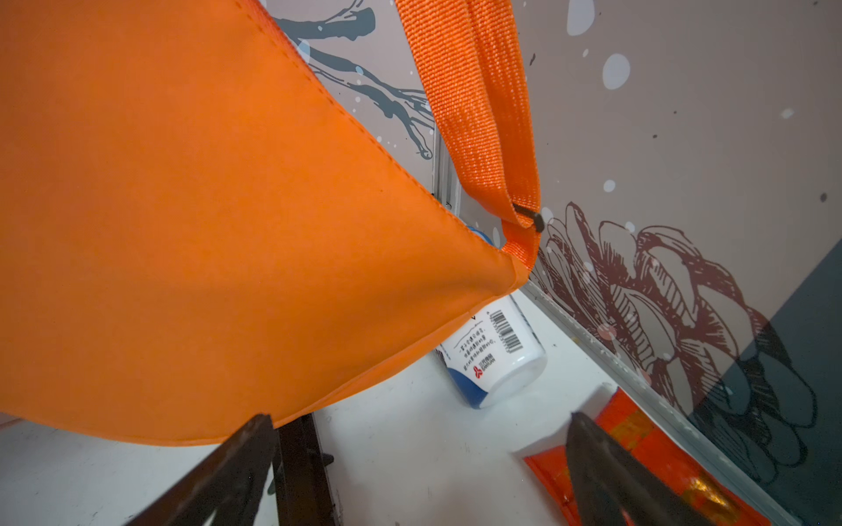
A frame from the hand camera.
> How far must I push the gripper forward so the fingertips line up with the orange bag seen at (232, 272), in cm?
~3.0 cm
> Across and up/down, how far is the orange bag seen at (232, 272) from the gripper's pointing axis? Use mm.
left: 67 mm, up: 37 mm
